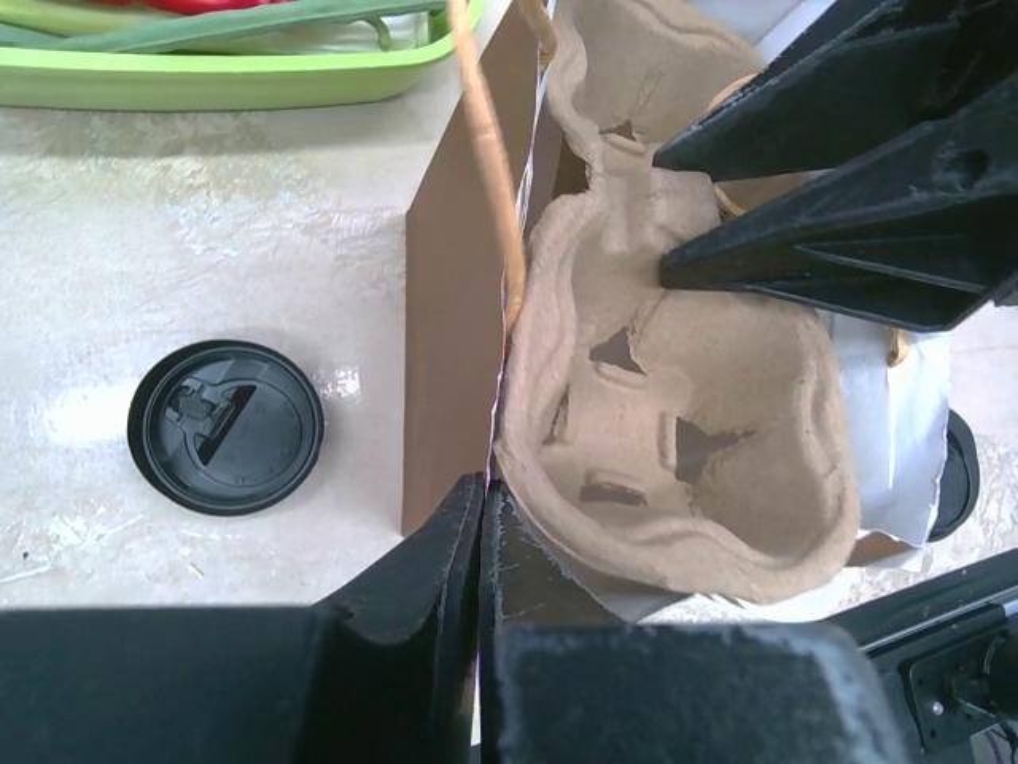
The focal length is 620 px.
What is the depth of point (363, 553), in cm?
37.4
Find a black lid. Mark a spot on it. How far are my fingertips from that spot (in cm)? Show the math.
Where the fingertips would meet: at (484, 489), depth ≈ 14.8 cm
Black lid: at (225, 420), depth ≈ 33.4 cm
Ahead = object depth - fingertip depth = 33.4 - 14.8 = 18.6 cm
Right of the fingertips ≈ -15.1 cm
Down from the fingertips ≈ -0.6 cm
Total distance = sqrt(ahead^2 + right^2 + down^2) = sqrt(18.6^2 + (-15.1)^2 + (-0.6)^2) = 24.0 cm
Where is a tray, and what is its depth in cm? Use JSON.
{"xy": [37, 78], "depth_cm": 29.9}
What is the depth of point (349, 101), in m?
0.392
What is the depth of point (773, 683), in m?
0.032
